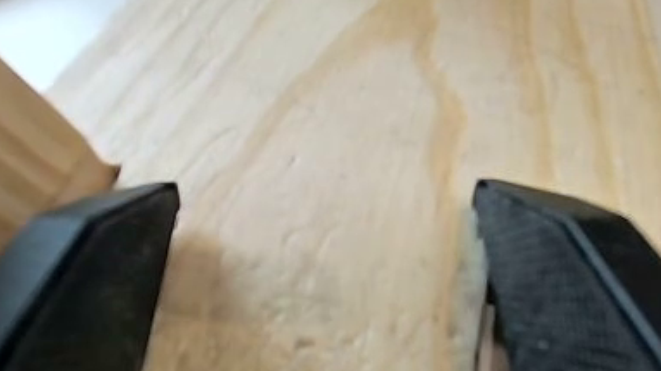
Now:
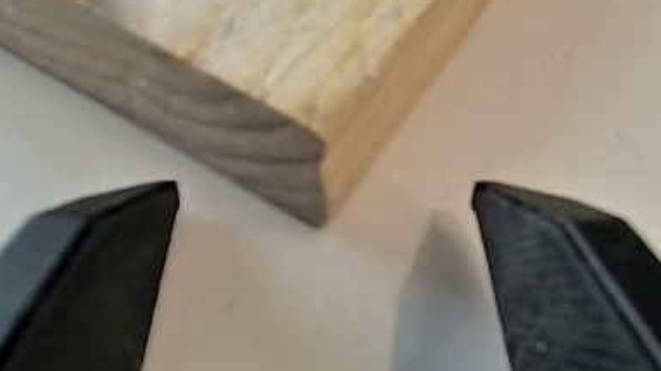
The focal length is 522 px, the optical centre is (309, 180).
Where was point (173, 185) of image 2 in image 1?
on the gripper
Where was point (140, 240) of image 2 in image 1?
on the gripper
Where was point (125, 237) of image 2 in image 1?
on the gripper
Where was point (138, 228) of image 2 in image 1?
on the gripper
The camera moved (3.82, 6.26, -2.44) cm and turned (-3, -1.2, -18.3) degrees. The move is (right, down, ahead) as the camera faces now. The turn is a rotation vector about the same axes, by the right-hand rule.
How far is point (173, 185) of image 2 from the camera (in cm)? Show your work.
In image 1: it moves with the camera, so can't triangulate
Estimated depth: about 9.2 cm
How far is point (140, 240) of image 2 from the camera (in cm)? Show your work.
In image 1: it moves with the camera, so can't triangulate
Estimated depth: about 8.3 cm
